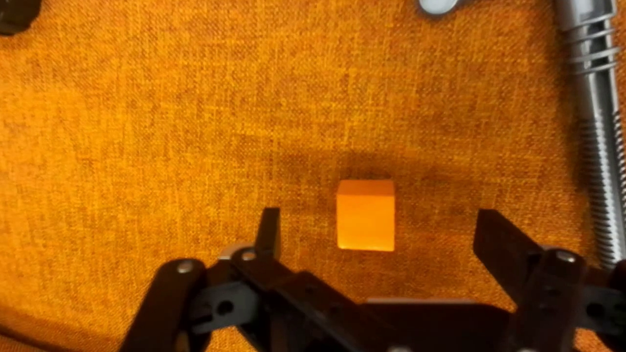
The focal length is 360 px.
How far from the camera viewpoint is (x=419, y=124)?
0.16m

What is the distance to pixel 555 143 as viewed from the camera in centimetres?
15.3

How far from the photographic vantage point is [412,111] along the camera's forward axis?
0.526 ft

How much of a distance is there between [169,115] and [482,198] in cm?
15.6

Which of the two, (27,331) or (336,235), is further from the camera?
(27,331)

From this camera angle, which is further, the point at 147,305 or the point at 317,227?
the point at 317,227

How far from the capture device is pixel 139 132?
187 millimetres

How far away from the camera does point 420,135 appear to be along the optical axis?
0.16 meters

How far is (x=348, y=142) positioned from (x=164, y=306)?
0.11 meters

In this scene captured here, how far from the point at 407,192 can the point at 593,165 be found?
0.242 ft

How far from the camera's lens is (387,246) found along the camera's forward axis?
0.502 feet

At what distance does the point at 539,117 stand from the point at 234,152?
0.455 feet

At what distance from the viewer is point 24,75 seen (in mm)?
192

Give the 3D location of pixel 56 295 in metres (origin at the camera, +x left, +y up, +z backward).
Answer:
(0.164, -0.075, -0.230)

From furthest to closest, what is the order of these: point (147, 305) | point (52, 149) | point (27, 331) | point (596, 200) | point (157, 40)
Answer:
1. point (27, 331)
2. point (52, 149)
3. point (157, 40)
4. point (596, 200)
5. point (147, 305)

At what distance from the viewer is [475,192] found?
16.4cm

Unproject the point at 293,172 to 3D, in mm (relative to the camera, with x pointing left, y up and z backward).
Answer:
(10, 3, -177)

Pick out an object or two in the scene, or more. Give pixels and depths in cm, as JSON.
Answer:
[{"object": "orange block", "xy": [366, 215], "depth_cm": 15.2}]
